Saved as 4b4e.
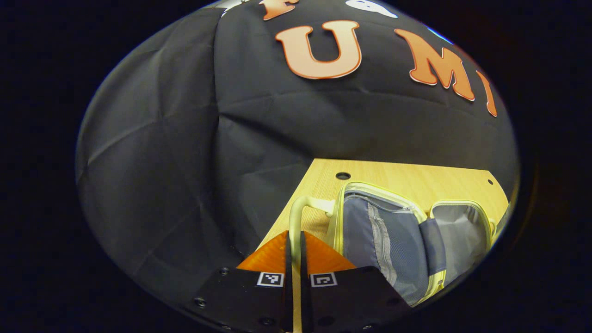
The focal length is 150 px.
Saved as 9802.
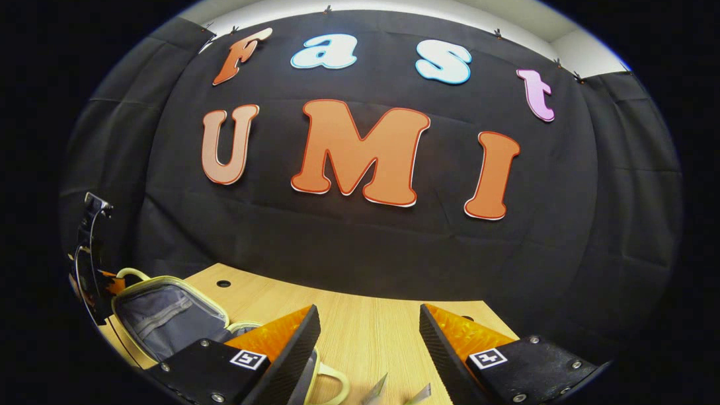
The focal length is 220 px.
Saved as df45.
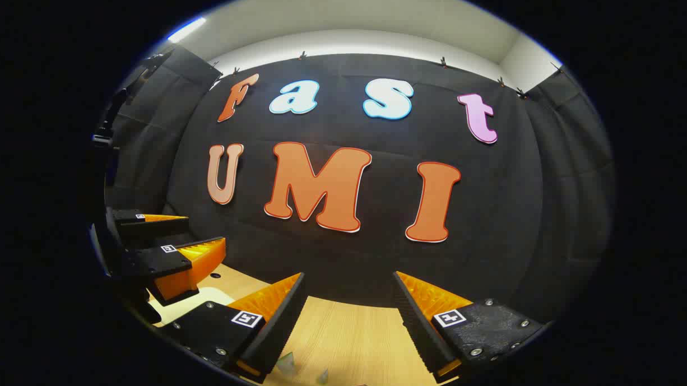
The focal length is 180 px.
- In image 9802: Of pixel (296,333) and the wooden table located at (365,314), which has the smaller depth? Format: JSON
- {"estimate": "pixel (296,333)"}
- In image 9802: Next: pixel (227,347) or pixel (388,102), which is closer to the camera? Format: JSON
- {"estimate": "pixel (227,347)"}
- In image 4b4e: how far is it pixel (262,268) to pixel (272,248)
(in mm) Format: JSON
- {"estimate_mm": 29}
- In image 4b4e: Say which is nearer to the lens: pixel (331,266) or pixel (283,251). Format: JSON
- {"estimate": "pixel (331,266)"}
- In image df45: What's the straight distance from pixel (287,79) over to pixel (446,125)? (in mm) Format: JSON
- {"estimate_mm": 739}
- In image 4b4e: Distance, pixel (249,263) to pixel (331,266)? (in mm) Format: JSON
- {"estimate_mm": 57}
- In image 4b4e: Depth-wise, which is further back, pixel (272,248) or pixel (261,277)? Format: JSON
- {"estimate": "pixel (272,248)"}
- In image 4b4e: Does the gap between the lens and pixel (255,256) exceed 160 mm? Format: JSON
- {"estimate": false}
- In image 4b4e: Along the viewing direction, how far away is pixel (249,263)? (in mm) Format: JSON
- {"estimate_mm": 81}
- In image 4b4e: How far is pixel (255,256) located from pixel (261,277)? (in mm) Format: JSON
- {"estimate_mm": 34}
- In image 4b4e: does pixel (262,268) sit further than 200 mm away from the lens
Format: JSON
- {"estimate": false}
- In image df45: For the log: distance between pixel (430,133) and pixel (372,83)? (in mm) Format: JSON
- {"estimate_mm": 327}
